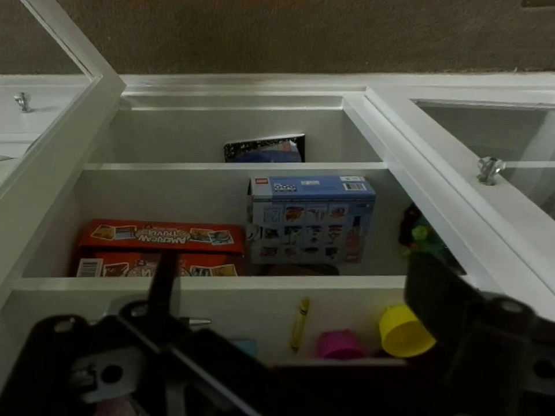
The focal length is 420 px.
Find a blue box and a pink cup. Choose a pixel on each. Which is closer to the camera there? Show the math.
Blue box: pixel (311, 219), depth ~ 70.2 cm
Pink cup: pixel (340, 345), depth ~ 47.6 cm
Comparison: 47.6 < 70.2
Closer: pink cup
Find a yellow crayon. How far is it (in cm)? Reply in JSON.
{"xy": [300, 324], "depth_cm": 48.9}
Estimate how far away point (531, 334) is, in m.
0.105
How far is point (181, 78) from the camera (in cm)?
102.9
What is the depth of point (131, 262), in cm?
68.5
